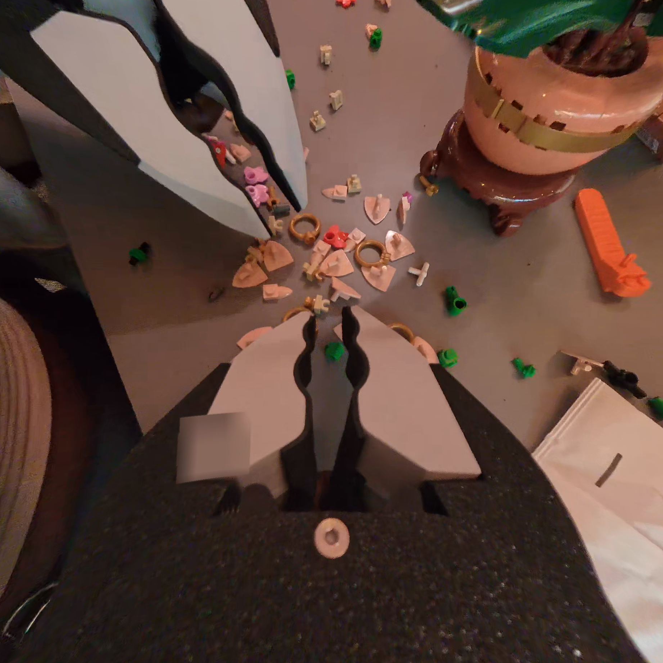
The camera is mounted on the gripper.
Input: whether pixel (598, 394) is farther from the viewer than pixel (61, 353)
Output: no
Input: Estimate the camera's range to pixel (280, 392).
Output: 83 mm
Input: If I'm looking through this camera, how far away is pixel (416, 422)?
Output: 74 mm
Input: Give the depth of pixel (533, 483) relative to the camera.
Output: 60 mm
Input: How far is pixel (49, 467) from me, looking through this camera?
Output: 164 mm
Input: please estimate depth for pixel (390, 443)
Output: 69 mm
Input: If I drew a straight line from pixel (61, 353) to pixel (49, 467), how long would it be?
Output: 77 mm
